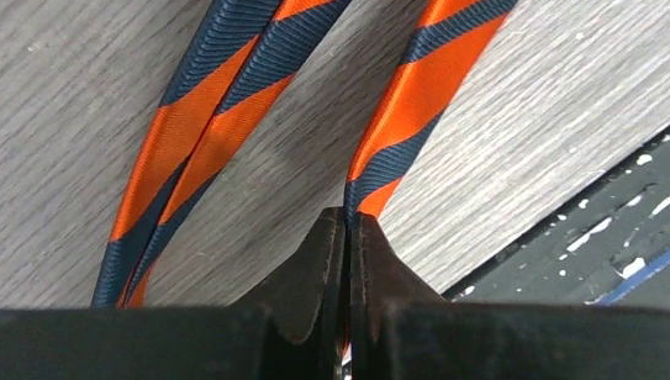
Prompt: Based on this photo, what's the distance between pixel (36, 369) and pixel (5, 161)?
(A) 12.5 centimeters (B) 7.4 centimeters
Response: (A) 12.5 centimeters

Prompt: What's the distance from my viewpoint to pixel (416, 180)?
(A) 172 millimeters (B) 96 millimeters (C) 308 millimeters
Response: (A) 172 millimeters

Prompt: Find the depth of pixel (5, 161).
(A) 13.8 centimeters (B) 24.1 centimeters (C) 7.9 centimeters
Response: (A) 13.8 centimeters

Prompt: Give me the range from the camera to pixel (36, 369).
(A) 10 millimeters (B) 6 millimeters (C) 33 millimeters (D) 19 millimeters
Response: (C) 33 millimeters

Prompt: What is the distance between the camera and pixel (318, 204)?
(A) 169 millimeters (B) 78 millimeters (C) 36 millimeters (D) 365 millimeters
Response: (A) 169 millimeters

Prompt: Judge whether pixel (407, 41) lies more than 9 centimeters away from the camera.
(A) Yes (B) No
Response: (A) Yes

